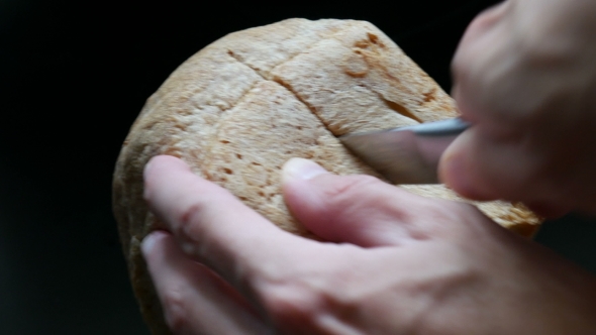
How about the knife, does it exceed 0.01 metres across?
(A) Yes
(B) No
-> (A) Yes
